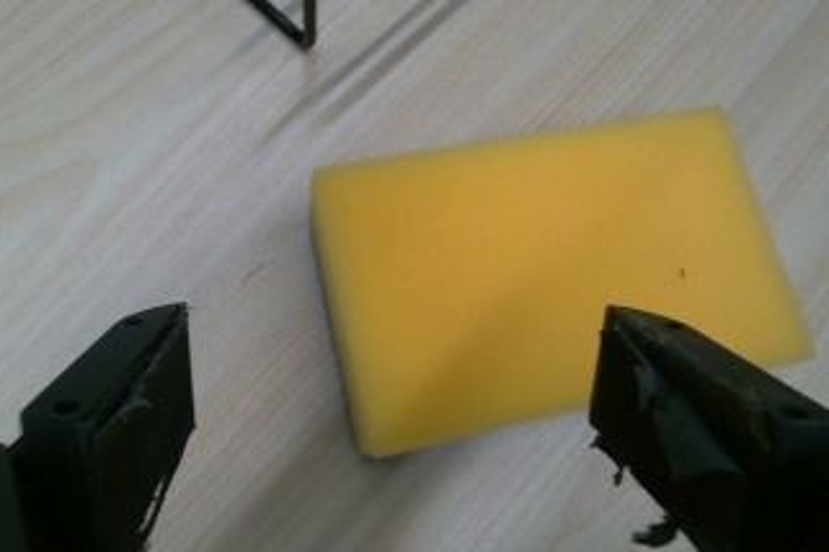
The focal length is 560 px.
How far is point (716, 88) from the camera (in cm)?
18.5
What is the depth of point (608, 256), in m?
0.15
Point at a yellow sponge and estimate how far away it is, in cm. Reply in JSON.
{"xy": [486, 241], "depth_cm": 14.7}
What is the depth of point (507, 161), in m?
0.15
